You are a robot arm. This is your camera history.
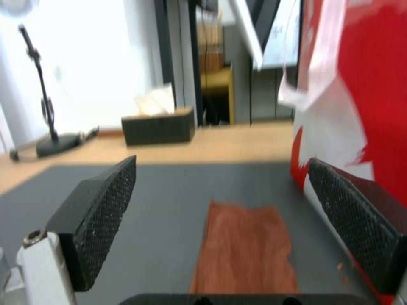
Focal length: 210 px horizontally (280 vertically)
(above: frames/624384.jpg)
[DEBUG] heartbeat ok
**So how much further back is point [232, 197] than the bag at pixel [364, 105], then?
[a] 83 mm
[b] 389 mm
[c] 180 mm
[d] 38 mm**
[c]

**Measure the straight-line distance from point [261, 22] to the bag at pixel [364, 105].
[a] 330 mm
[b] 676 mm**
[b]

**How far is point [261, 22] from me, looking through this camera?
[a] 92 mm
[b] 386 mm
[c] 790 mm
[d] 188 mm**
[c]

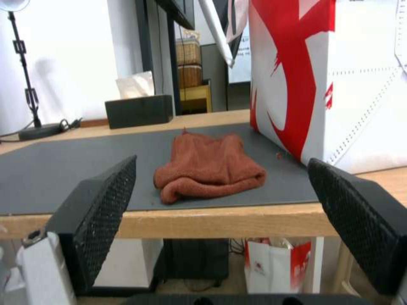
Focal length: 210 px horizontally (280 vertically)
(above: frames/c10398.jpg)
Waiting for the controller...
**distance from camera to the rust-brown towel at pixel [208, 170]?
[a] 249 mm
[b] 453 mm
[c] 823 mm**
[a]

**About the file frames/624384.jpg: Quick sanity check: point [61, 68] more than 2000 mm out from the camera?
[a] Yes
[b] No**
[b]

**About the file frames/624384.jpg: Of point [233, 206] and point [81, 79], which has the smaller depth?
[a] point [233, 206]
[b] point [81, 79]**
[a]

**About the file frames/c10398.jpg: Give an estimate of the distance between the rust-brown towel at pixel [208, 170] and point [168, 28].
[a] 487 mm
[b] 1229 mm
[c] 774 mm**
[b]

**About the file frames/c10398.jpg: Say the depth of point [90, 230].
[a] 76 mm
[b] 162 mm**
[a]

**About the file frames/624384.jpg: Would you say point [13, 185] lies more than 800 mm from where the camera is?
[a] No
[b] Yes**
[a]

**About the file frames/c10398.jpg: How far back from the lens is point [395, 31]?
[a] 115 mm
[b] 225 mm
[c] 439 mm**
[b]

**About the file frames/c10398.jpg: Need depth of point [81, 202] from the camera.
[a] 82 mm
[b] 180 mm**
[a]

